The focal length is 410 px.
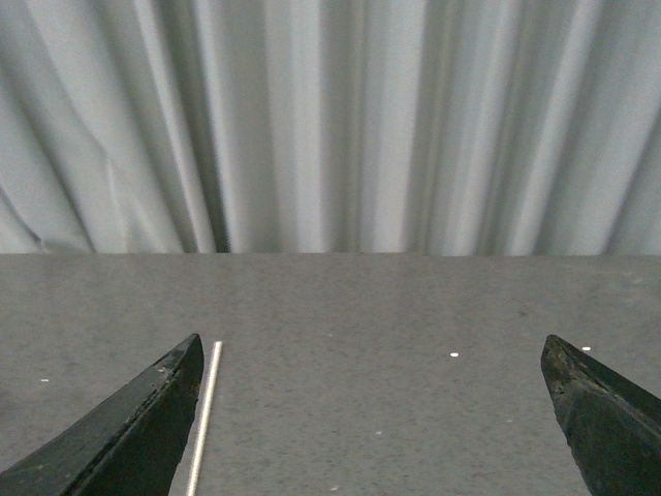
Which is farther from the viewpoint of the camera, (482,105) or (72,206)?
(72,206)

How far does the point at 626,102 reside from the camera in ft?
1.895

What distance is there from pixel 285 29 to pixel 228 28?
0.075 m

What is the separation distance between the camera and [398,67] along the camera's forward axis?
55.4cm

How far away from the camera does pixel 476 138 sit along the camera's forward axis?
0.604m

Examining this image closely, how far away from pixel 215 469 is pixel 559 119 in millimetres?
617

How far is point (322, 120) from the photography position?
0.591m

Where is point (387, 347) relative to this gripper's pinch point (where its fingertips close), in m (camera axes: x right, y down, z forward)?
(0.061, 0.092, 0.397)

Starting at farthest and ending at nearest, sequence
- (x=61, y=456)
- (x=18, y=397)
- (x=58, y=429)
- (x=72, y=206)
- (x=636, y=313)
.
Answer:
(x=72, y=206) > (x=636, y=313) > (x=18, y=397) > (x=58, y=429) > (x=61, y=456)

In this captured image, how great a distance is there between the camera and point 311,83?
1.845 feet

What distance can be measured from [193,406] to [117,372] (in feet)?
1.470

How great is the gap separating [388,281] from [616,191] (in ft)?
1.280

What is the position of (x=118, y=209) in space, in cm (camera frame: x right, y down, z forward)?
(-34.4, -7.1, 66.1)

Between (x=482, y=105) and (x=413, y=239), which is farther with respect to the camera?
(x=413, y=239)

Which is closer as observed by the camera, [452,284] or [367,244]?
[452,284]

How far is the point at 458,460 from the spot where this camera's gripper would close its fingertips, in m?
0.335

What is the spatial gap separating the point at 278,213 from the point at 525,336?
434mm

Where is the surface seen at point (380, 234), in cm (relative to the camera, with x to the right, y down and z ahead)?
(8.5, -3.2, 70.4)

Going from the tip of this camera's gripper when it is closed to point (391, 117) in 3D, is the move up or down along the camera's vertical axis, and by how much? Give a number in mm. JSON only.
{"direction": "up", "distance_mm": 218}

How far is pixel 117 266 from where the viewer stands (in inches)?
26.52

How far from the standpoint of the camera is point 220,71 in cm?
55.2

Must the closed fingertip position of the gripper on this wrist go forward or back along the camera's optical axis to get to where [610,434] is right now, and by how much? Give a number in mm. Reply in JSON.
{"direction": "back", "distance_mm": 23}

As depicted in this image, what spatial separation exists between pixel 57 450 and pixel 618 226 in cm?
84.2

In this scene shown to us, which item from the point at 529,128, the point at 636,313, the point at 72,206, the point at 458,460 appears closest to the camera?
the point at 458,460

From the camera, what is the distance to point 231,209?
66.8cm

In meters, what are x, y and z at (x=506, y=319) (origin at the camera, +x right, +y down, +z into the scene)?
(0.230, 0.088, 0.537)

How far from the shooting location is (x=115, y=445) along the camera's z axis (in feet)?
0.214
